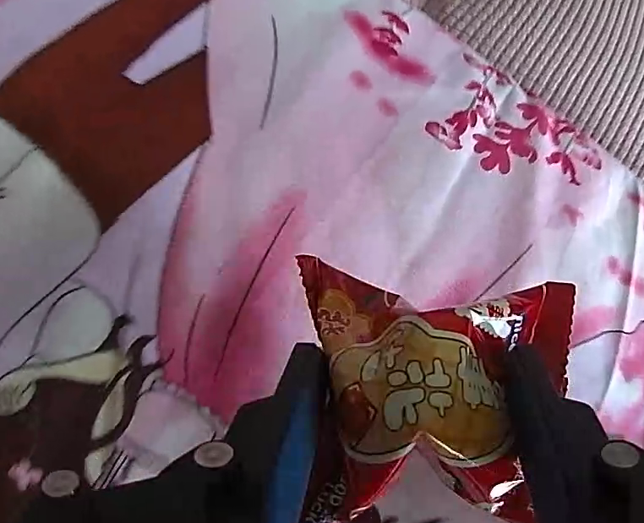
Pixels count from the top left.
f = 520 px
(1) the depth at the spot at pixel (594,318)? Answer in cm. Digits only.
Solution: 21.6
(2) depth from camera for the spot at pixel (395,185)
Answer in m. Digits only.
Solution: 0.206
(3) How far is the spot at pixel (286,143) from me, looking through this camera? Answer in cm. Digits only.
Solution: 19.5
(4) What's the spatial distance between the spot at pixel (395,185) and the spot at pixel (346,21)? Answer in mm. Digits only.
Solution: 85
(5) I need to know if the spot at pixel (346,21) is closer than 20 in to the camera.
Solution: Yes.
